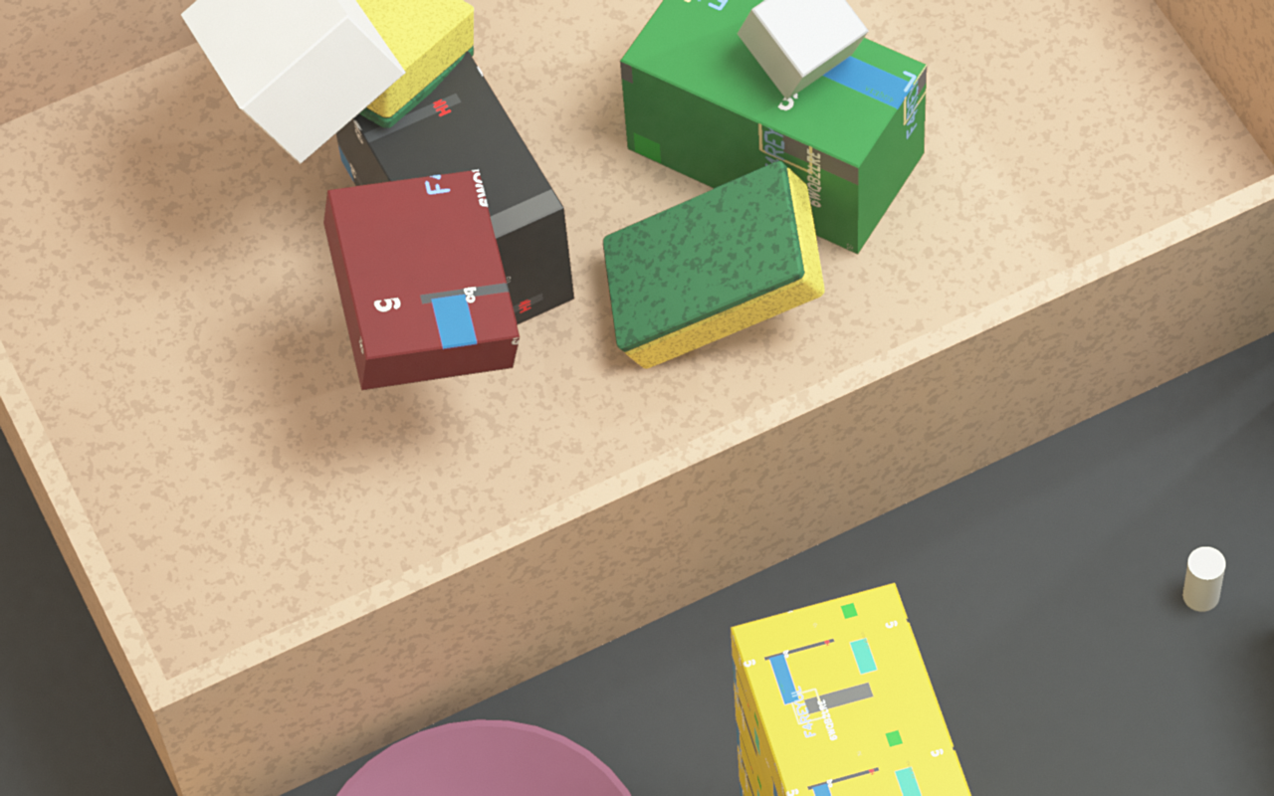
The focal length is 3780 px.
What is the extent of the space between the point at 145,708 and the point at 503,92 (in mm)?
396

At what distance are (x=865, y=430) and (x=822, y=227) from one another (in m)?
0.167

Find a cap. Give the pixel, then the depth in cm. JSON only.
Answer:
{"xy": [1203, 579], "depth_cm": 164.8}

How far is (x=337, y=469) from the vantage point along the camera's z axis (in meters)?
1.728

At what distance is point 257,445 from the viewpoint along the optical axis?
1.737 meters

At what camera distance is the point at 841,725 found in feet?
4.696

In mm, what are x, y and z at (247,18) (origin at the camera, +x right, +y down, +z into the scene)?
(-174, -169, 1687)

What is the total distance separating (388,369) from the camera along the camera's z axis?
5.385 feet

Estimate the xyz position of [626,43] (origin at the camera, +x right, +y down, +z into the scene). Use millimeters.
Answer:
(-5, -173, 1844)

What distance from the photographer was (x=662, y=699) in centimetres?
166.3

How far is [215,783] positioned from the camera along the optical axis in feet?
5.290

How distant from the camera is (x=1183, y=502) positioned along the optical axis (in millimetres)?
1702

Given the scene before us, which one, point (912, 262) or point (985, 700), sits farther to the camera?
point (912, 262)

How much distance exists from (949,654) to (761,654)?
0.238 metres

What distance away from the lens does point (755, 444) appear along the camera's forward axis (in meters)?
1.598

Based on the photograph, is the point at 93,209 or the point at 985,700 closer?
the point at 985,700

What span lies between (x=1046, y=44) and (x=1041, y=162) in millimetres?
70

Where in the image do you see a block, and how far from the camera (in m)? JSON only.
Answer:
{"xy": [801, 39], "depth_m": 1.699}
